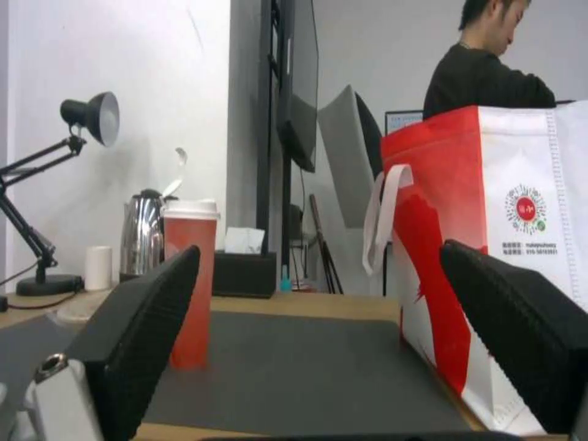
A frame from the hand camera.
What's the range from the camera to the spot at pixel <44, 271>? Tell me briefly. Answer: The depth is 870 mm.
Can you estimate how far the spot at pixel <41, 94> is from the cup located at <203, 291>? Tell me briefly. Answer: Best guess: 1115 mm.
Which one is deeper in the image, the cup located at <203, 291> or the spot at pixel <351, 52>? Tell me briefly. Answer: The farther one is the spot at pixel <351, 52>.
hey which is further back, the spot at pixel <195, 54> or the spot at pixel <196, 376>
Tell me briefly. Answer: The spot at pixel <195, 54>, it's more distant.
